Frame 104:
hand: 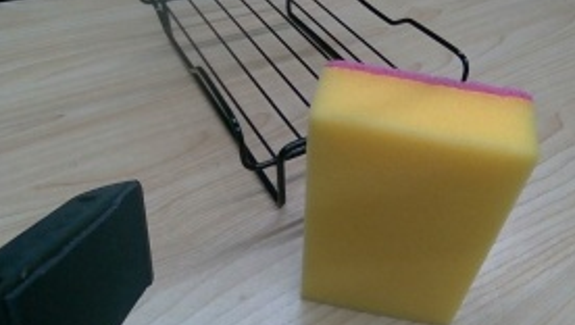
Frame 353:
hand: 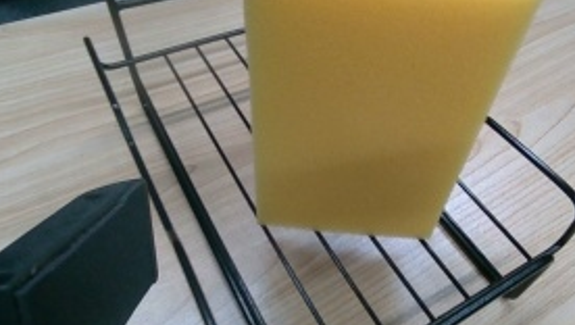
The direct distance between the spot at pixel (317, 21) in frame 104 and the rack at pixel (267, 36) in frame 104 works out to 49 millimetres.
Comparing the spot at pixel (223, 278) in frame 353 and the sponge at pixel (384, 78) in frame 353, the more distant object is the spot at pixel (223, 278) in frame 353.
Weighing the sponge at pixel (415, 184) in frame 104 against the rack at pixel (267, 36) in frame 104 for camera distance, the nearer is the sponge.
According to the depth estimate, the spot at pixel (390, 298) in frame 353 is 198 millimetres from the camera.
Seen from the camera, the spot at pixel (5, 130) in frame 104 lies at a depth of 291 millimetres.
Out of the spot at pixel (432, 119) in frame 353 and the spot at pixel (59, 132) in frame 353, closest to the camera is the spot at pixel (432, 119) in frame 353.
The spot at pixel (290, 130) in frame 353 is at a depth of 136 millimetres.
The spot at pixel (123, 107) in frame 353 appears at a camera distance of 272 millimetres.
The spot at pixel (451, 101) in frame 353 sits 120 millimetres from the camera.
